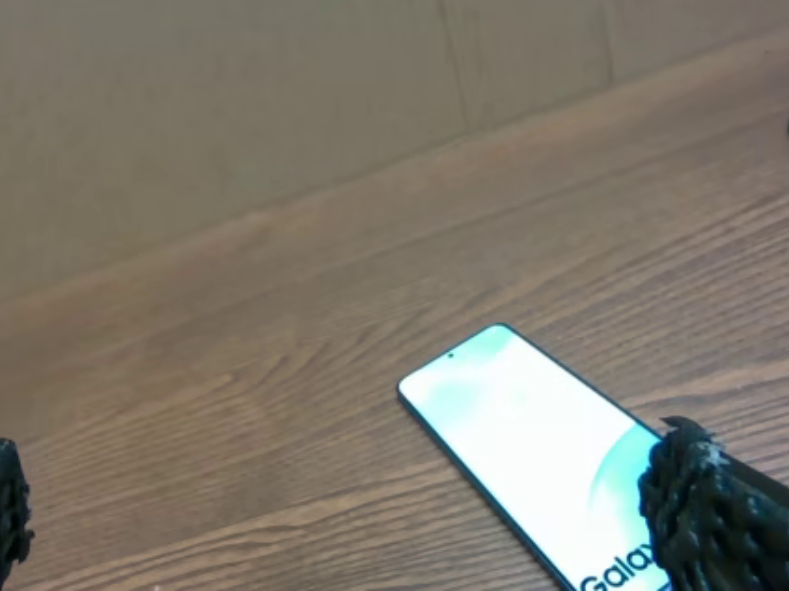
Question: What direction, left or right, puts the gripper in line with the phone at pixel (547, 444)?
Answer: right

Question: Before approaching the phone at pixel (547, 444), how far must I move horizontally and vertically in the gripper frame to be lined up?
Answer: 10.4 centimeters to the right, then 12.5 centimeters down

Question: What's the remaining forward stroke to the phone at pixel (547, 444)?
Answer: 13.8 centimeters

